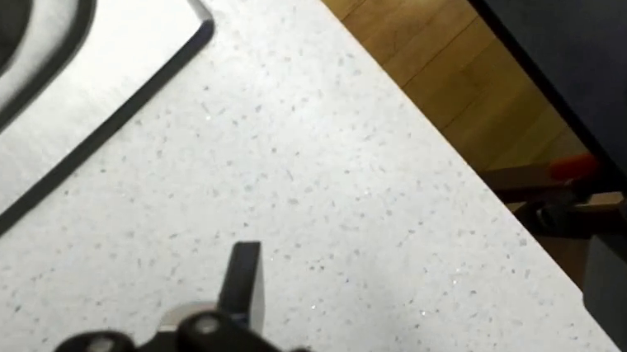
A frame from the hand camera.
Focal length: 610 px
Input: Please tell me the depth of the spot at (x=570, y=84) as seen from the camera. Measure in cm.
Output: 38.5 centimetres
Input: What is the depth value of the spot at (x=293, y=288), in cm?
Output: 26.3 centimetres
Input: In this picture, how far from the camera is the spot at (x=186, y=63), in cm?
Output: 26.4 centimetres
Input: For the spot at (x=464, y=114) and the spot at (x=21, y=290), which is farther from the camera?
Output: the spot at (x=464, y=114)
